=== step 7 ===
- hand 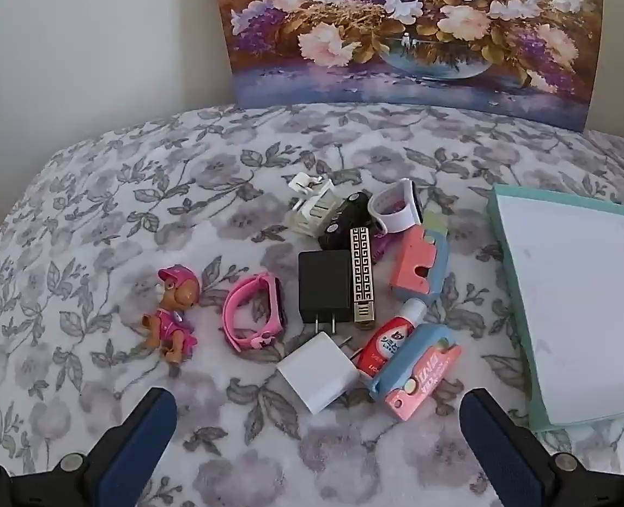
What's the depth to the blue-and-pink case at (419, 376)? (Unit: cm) Around 20.0 cm
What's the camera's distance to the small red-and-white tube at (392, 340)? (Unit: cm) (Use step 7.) Around 22.5 cm
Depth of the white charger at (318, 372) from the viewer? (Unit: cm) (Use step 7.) Around 21.1 cm
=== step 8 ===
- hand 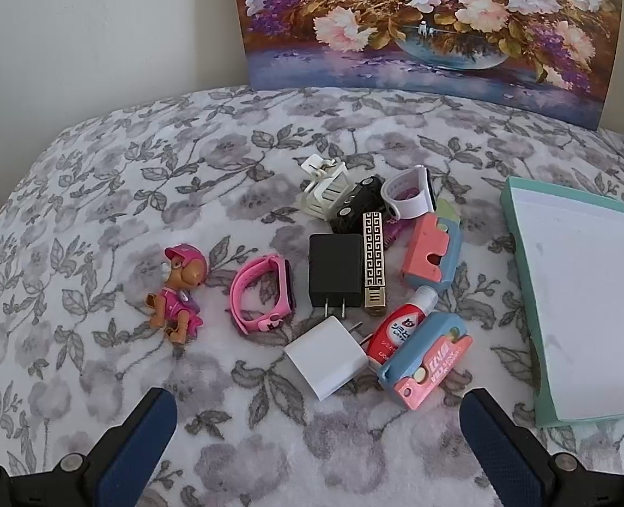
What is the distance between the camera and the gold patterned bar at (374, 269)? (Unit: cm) Around 24.9 cm
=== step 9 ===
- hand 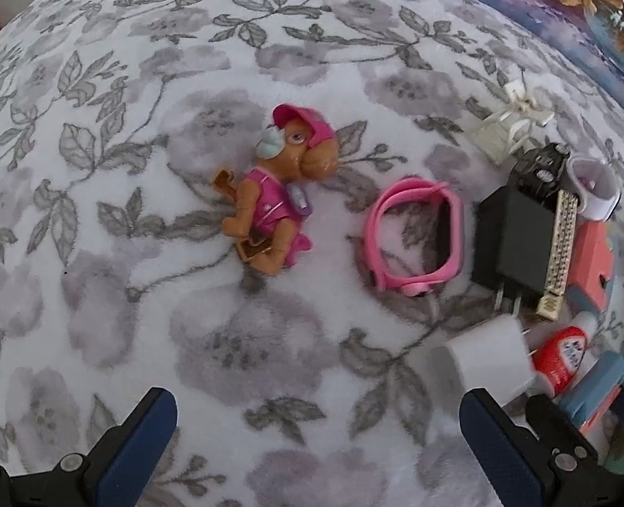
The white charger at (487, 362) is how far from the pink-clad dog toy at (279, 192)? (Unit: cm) Around 12.2 cm
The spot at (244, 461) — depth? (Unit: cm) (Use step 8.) Around 19.3 cm
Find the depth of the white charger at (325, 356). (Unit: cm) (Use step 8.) Around 20.9 cm
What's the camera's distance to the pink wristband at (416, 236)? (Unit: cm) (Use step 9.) Around 17.4 cm
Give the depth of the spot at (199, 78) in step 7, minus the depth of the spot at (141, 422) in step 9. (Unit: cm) 46.3 cm
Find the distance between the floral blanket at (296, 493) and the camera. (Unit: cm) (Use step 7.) Around 18.1 cm
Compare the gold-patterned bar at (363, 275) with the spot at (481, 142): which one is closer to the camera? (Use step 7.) The gold-patterned bar at (363, 275)
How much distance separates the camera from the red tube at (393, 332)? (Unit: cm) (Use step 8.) Around 22.0 cm
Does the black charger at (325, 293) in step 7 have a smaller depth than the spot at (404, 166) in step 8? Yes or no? Yes
